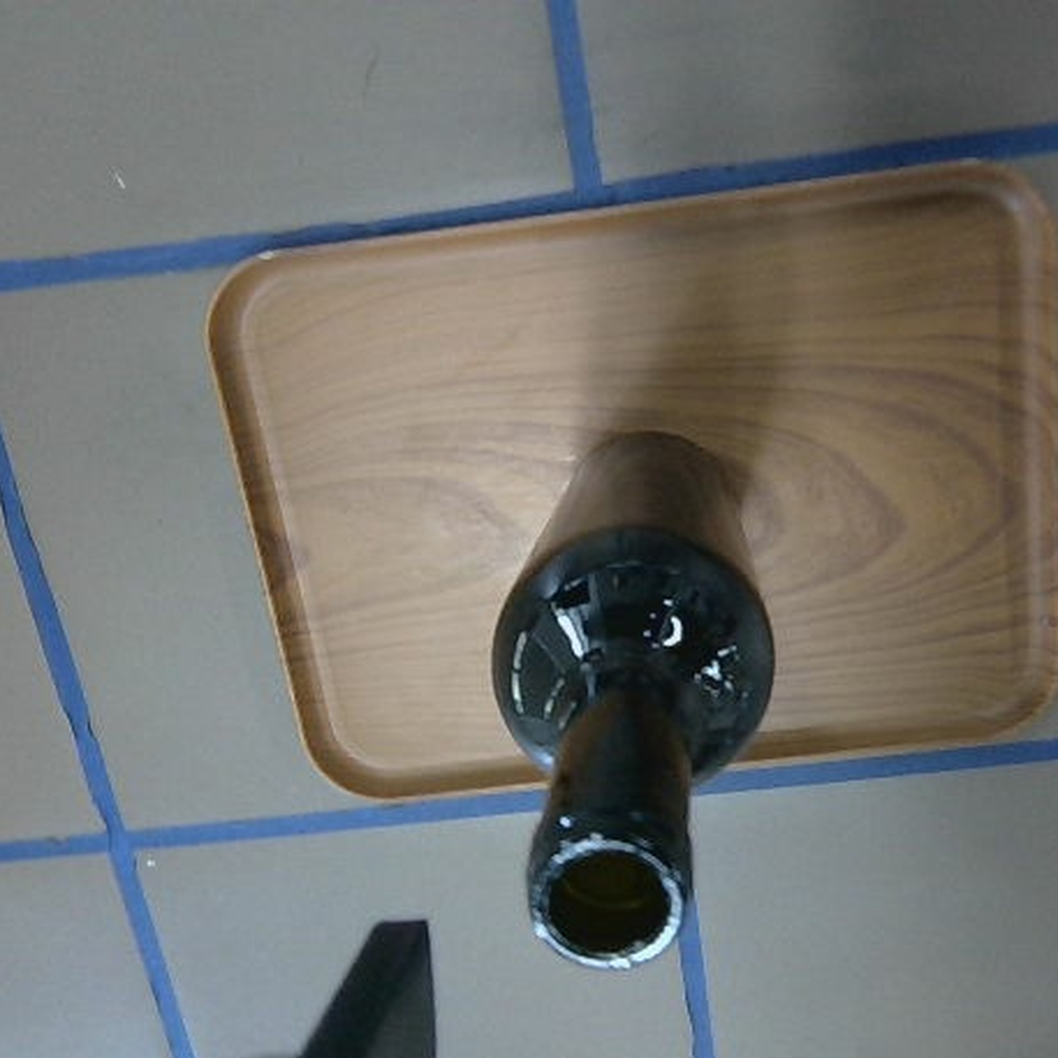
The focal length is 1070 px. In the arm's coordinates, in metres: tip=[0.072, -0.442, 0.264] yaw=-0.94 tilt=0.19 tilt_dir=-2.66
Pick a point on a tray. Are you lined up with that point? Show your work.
Tray: pixel (850, 334)
Where the gripper would land: (732, 688)
Gap right in the picture ≈ 0.048 m
Gap up in the picture ≈ 0.066 m
Picture right, in the arm's axes = (cos(yaw), sin(yaw)) = (cos(-0.94), sin(-0.94)) = (0.590, -0.808)
Picture up, in the arm's axes = (-sin(yaw), cos(yaw)) = (0.808, 0.590)
Move = gap right · picture right + gap up · picture up = 0.048 · (0.590, -0.808) + 0.066 · (0.808, 0.590) = (0.082, 0.000) m
Target = tip + move = (0.072, -0.442) + (0.082, 0.000) = (0.154, -0.442) m
Distance to move = √(0.082² + 0.000²) = 0.082 m
Lined up (within 0.02 m)? 0.082 ≥ 0.02, so no
